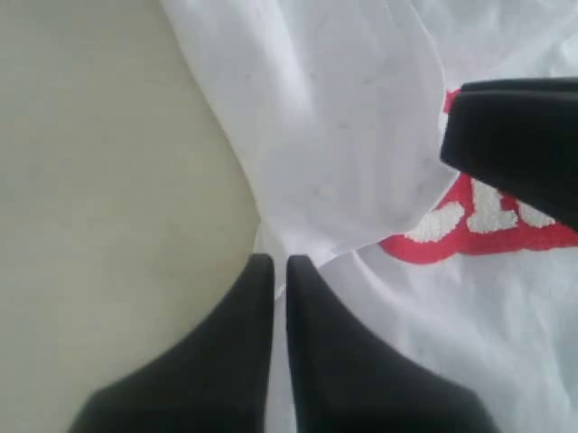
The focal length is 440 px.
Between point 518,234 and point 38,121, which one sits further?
point 518,234

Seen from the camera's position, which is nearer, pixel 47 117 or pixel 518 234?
pixel 47 117

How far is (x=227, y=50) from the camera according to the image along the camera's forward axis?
0.667 ft

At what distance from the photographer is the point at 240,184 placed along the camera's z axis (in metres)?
0.198

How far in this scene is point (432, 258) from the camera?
8.56 inches

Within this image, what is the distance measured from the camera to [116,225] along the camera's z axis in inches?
7.21

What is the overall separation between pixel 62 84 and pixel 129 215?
61 mm

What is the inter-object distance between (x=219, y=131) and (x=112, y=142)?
0.045 m

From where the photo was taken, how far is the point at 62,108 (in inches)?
7.26

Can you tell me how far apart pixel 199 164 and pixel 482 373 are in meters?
0.166

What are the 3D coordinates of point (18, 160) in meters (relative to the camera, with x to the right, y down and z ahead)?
(-0.106, -0.014, 0.177)

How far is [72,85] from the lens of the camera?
187 mm

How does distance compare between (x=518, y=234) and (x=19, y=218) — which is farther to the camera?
(x=518, y=234)

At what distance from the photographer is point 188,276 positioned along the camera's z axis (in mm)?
187

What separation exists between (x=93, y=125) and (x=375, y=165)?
12.4 centimetres

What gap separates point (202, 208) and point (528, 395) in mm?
182

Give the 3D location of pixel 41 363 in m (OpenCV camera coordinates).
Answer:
(-0.093, 0.063, 0.169)

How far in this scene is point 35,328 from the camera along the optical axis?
0.170 meters

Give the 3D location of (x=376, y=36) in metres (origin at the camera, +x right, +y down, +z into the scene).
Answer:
(0.042, -0.076, 0.211)

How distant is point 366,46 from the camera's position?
211 millimetres

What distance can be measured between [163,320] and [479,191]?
0.166 meters
